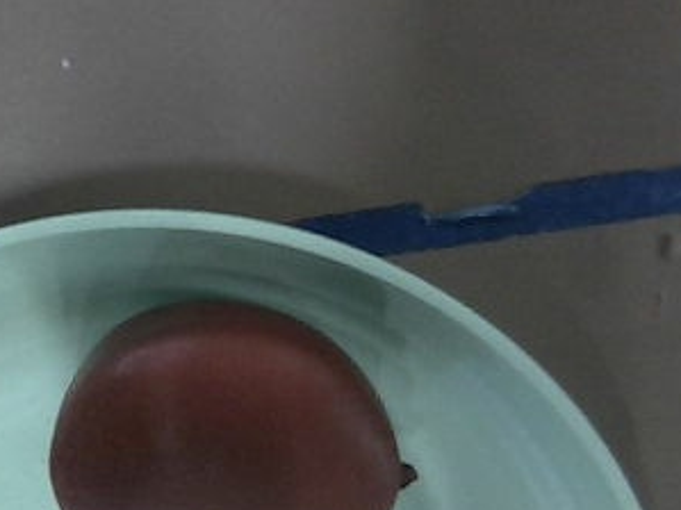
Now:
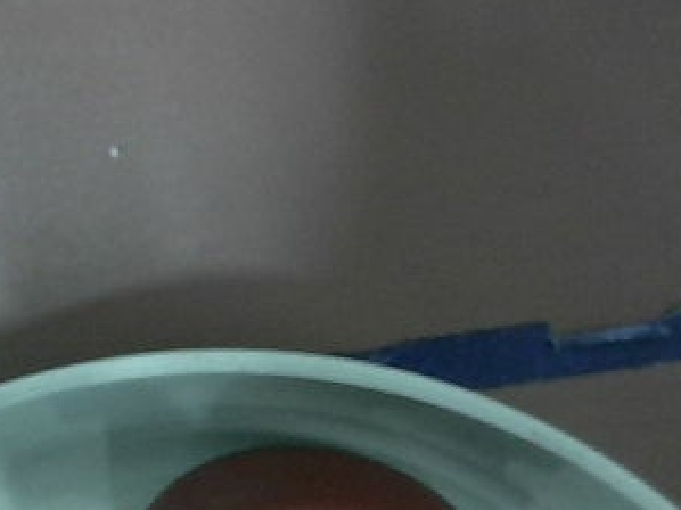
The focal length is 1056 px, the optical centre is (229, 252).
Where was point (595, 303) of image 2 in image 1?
[459, 187]
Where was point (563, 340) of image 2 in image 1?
[434, 217]
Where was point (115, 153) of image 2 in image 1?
[68, 63]
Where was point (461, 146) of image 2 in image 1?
[348, 58]
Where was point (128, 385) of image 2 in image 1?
[74, 241]
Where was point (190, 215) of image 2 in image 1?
[129, 114]
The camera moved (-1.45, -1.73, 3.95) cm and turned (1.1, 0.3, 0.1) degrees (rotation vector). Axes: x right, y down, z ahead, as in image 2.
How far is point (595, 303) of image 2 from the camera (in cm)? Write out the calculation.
Match in image 1: (459, 187)
Lens distortion: small
Corrected for the turn = (459, 187) rotated by (-1.1, -0.3, -0.1) degrees = (453, 207)
Parallax in x = 453 − 595 = -142 px
Pixels from centre = 453 − 229 = 224 px
Depth = (focal length × move right − pixels from centre × move ahead) / parallax = (1056 × (-1.45) − 224 × 3.95) / (-142) = (-1531.2 − 884.8) / (-142) = -2416 / (-142) = 17.0 cm
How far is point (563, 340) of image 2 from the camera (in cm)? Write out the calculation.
Match in image 1: (434, 217)
Lens distortion: small
Corrected for the turn = (434, 217) rotated by (-1.1, -0.3, -0.1) degrees = (428, 237)
Parallax in x = 428 − 563 = -135 px
Pixels from centre = 428 − 229 = 199 px
Depth = (focal length × move right − pixels from centre × move ahead) / parallax = (1056 × (-1.45) − 199 × 3.95) / (-135) = (-1531.2 − 786.05) / (-135) = -2317.25 / (-135) = 17.2 cm
